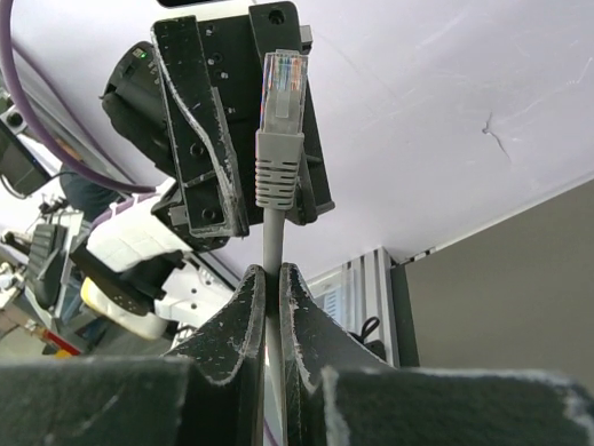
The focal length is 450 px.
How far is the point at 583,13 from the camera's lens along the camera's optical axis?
582 millimetres

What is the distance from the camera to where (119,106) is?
0.287 meters

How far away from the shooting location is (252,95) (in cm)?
21.2

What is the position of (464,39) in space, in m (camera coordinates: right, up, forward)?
(0.232, 0.255, 0.617)

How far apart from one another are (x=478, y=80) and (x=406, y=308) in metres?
0.359

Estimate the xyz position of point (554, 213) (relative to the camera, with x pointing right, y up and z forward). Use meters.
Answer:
(0.372, 0.014, 0.651)

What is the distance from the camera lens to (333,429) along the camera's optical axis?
33 mm

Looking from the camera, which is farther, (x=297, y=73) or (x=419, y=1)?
(x=419, y=1)

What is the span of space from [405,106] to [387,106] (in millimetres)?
28

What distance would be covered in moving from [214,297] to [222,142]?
0.411 m

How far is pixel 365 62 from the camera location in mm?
648

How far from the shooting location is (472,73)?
644mm

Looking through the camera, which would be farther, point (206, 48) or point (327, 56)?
point (327, 56)

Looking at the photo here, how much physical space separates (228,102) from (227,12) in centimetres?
5.1

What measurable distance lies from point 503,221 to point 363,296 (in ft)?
0.844

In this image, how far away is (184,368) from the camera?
34 millimetres

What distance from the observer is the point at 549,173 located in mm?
726

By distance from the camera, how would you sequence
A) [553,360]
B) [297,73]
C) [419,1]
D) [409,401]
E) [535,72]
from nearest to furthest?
[409,401] < [297,73] < [553,360] < [419,1] < [535,72]

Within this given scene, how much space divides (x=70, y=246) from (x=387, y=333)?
53.8 cm

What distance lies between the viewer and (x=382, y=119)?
0.700 meters

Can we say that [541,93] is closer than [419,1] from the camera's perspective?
No

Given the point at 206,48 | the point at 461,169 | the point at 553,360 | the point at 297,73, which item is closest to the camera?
the point at 297,73

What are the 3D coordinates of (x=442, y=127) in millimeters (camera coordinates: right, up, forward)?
(226, 149, 699)
